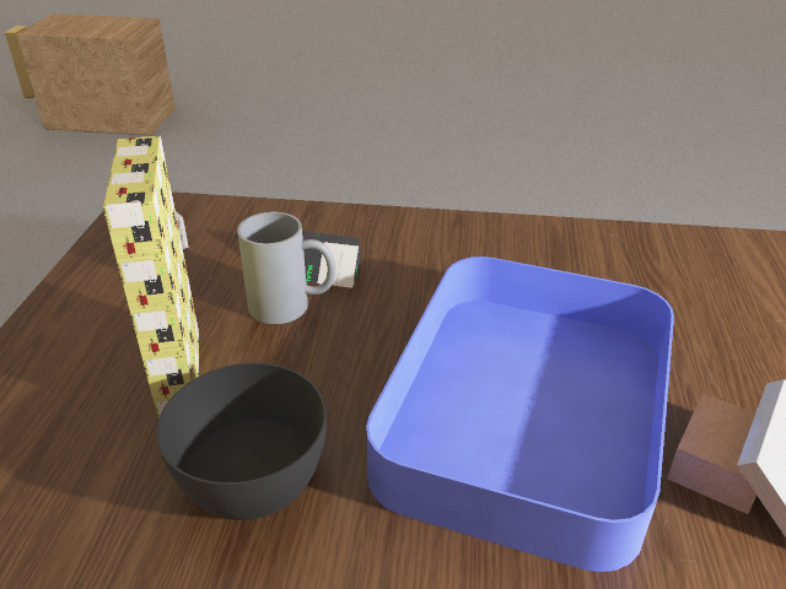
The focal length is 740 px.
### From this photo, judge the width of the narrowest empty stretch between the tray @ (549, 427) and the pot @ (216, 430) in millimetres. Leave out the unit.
36

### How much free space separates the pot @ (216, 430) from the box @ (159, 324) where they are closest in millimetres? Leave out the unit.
20

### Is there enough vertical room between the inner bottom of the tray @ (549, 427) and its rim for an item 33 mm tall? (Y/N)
Y

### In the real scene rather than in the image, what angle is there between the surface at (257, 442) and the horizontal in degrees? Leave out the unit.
0

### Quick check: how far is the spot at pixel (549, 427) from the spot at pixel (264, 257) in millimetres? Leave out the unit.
350

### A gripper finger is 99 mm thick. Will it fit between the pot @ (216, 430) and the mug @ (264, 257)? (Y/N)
Y

